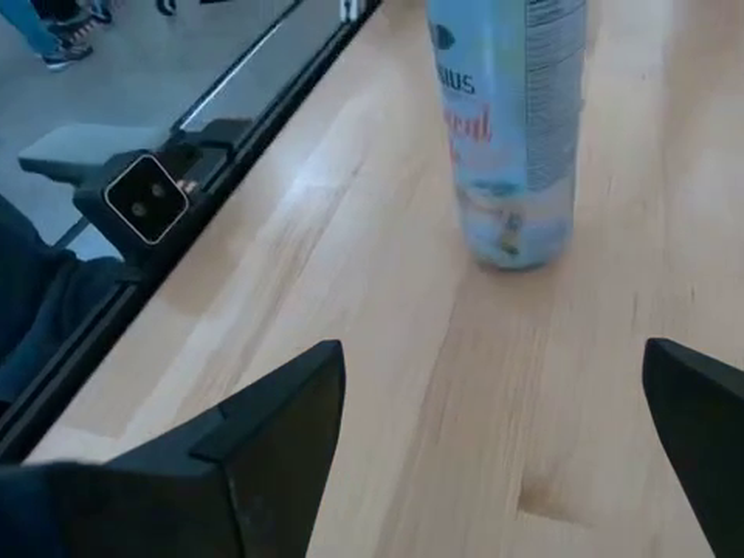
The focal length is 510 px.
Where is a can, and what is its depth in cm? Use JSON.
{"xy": [507, 130], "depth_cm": 19.0}
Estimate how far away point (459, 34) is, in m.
0.167
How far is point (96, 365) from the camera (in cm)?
27.9
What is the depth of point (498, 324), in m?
0.234
